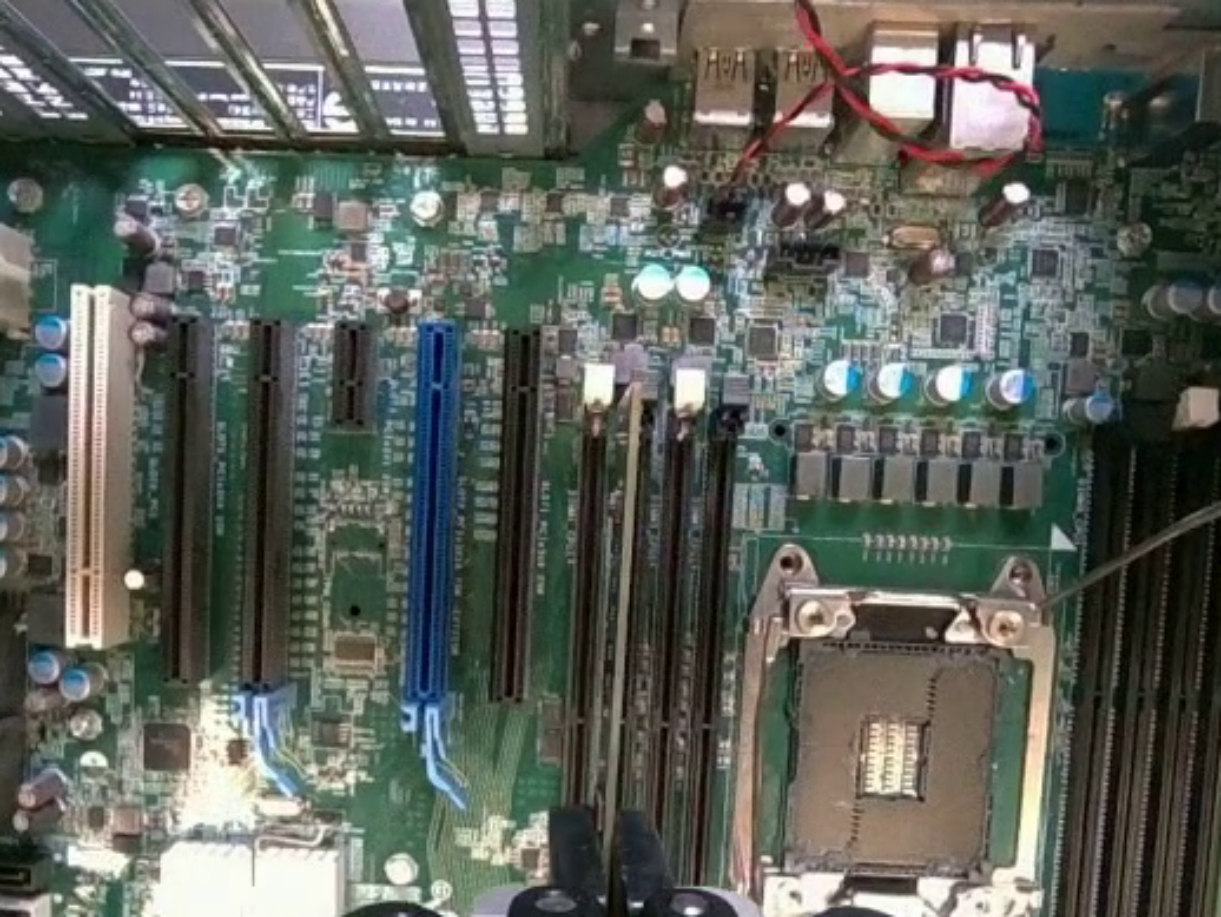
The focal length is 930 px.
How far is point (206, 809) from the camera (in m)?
0.240
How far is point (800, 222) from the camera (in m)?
0.224
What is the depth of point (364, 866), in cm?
23.9
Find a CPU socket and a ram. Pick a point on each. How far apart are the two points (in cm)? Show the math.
CPU socket: pixel (896, 755), depth ≈ 23.1 cm
Ram: pixel (625, 592), depth ≈ 22.6 cm
Gap across the image ≈ 8.0 cm
Depth gap = 23.1 − 22.6 = 0.5 cm
Distance = √(gap across the image² + depth gap²) = √(8.0² + 0.5²) = 8.0 cm
